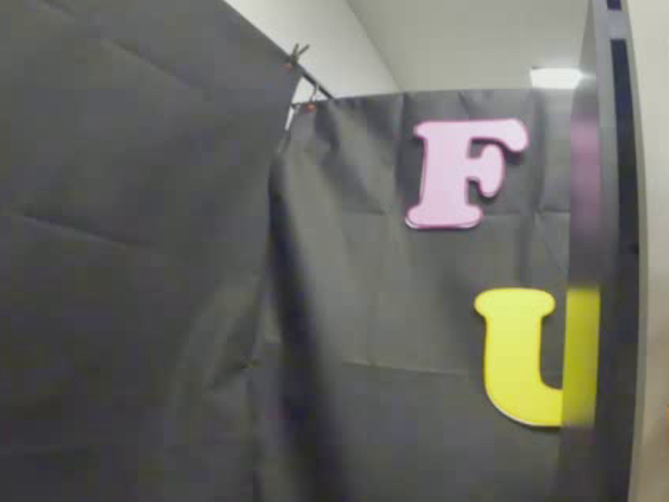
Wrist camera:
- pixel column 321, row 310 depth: 1268 millimetres
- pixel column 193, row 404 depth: 1042 millimetres
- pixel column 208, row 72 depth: 1207 millimetres
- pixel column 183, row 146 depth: 1134 millimetres
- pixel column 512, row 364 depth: 1110 millimetres
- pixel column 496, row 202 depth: 1309 millimetres
